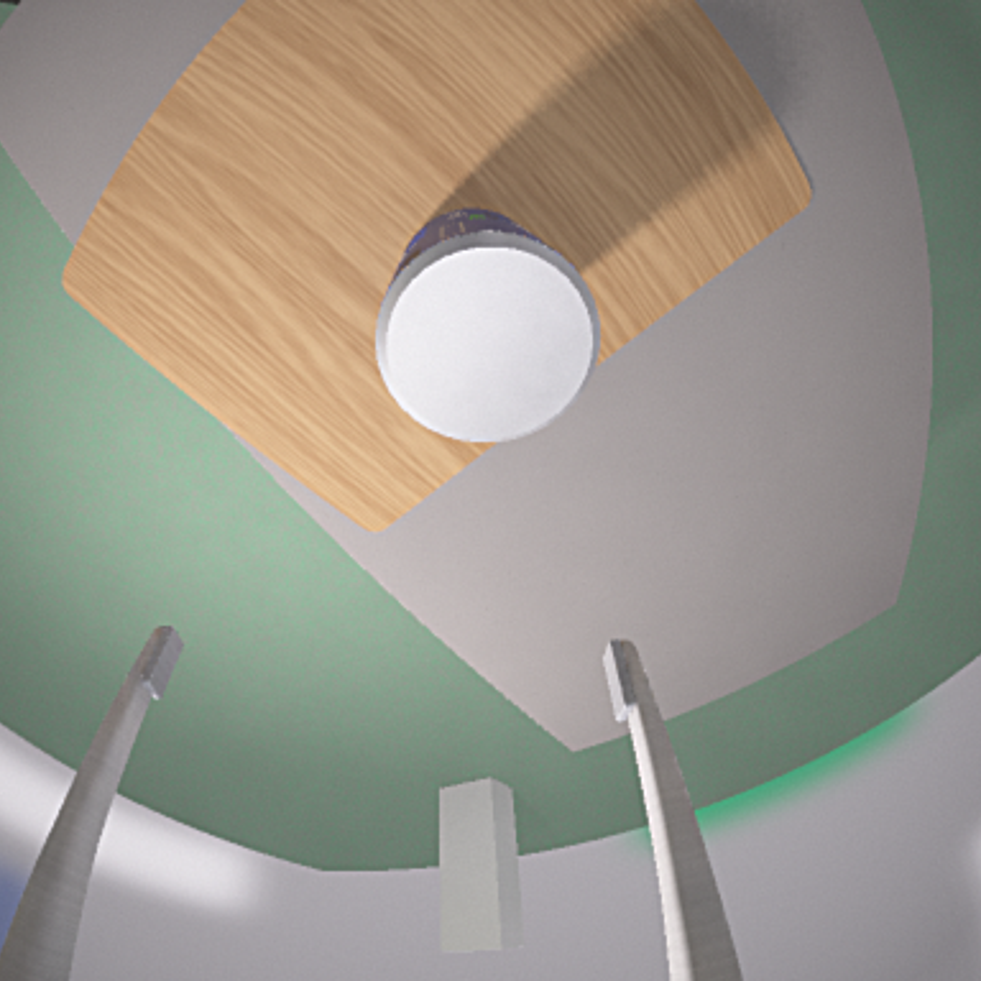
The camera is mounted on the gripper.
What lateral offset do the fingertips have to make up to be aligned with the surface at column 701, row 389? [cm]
right: 17.1 centimeters
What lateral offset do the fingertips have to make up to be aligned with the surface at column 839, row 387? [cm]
right: 29.5 centimeters
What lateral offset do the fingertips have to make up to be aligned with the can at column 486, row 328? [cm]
right: 2.5 centimeters
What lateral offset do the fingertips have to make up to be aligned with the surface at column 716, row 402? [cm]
right: 18.6 centimeters
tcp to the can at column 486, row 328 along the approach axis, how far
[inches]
3.4 inches
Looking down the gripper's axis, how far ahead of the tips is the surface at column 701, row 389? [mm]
206 millimeters
